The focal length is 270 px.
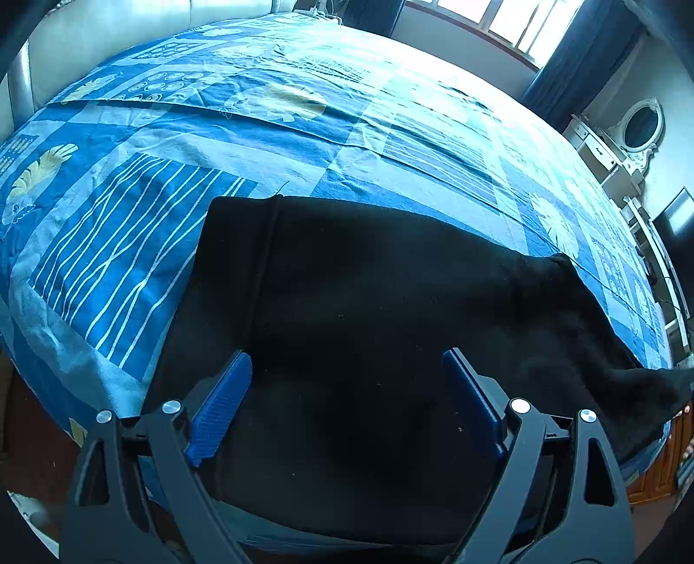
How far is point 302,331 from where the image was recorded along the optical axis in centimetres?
12.3

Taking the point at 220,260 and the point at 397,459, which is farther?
the point at 220,260

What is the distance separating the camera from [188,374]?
0.103 meters

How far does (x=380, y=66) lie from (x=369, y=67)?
2.37 inches

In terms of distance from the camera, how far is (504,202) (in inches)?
10.91

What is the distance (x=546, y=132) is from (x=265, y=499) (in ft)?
4.587

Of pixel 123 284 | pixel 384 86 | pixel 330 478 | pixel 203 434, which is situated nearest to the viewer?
pixel 203 434

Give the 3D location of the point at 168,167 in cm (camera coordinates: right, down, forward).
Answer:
(-15.1, -9.6, 17.6)

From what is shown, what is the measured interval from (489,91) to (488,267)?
1181mm

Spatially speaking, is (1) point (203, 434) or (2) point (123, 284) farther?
(2) point (123, 284)

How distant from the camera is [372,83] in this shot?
15.26 inches

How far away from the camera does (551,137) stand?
2.599 feet

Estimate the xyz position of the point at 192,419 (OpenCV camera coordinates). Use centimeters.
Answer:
(-4.7, 4.2, 6.3)

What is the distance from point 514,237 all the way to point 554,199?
0.859 ft

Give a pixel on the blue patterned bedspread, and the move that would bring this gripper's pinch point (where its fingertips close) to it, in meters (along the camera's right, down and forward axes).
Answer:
[303, 108], offset (-0.052, -0.242, 0.143)

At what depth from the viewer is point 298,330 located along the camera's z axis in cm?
12.3

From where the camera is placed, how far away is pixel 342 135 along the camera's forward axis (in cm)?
25.6

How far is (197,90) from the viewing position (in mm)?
258
